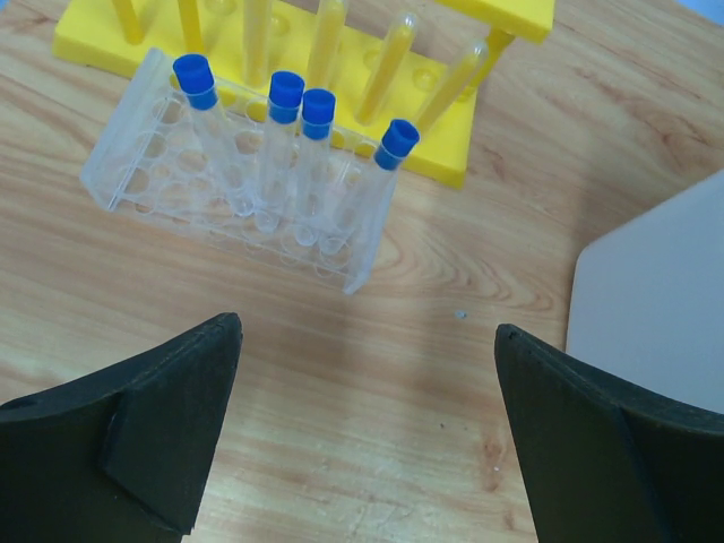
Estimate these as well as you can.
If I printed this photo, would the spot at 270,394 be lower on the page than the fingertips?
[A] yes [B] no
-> A
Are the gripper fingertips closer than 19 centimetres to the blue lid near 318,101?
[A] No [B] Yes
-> B
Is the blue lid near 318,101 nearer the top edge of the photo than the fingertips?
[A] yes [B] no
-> A
